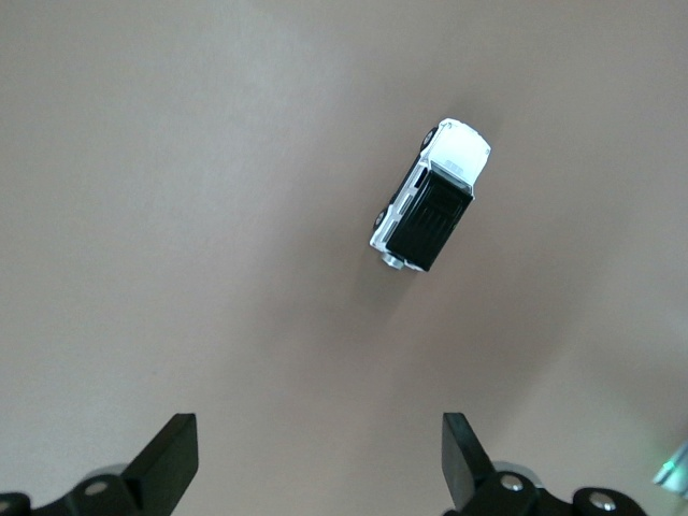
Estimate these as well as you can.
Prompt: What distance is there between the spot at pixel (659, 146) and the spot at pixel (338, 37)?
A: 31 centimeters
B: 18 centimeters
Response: A: 31 centimeters

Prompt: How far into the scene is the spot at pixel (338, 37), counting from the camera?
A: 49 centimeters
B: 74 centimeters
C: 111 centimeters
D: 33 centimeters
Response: D: 33 centimeters

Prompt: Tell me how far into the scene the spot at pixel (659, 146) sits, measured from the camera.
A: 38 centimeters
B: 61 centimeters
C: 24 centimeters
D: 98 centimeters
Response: A: 38 centimeters

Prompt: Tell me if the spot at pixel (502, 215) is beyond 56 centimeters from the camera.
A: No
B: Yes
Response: A: No

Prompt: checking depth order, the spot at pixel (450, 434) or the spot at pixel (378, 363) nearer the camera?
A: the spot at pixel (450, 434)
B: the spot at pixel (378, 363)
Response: A: the spot at pixel (450, 434)

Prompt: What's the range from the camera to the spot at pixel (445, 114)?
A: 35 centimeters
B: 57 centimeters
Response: A: 35 centimeters

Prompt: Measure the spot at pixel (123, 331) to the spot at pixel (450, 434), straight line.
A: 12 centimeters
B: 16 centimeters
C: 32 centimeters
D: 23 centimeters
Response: C: 32 centimeters

